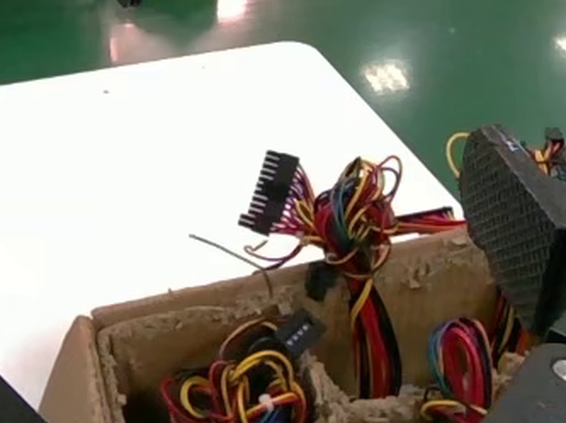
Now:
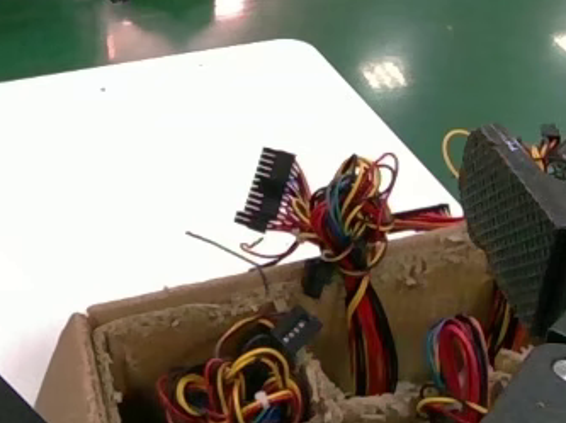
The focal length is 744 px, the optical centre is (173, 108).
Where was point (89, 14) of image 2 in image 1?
[91, 16]
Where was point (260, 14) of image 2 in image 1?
[263, 17]
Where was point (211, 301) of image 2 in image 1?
[215, 304]
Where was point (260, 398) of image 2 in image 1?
[264, 401]
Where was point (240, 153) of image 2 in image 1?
[243, 156]
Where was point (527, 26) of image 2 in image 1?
[530, 28]
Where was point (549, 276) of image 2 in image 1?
on the gripper
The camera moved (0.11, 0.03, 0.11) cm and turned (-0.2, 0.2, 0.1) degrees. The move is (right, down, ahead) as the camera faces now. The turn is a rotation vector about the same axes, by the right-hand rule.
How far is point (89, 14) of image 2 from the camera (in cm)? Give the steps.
Match in image 1: (91, 16)
Lens distortion: small
With the camera's turn undone = (91, 16) rotated by (0.2, -0.2, -0.1) degrees = (88, 13)
Parallax in x = 88 - 89 = -1 px, too small to triangulate
Depth ≈ 274.9 cm
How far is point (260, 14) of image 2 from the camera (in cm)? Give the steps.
Match in image 1: (263, 17)
Lens distortion: small
With the camera's turn undone = (263, 17) rotated by (0.2, -0.2, -0.1) degrees = (260, 14)
Parallax in x = 260 - 260 = 0 px, too small to triangulate
Depth ≈ 271.7 cm
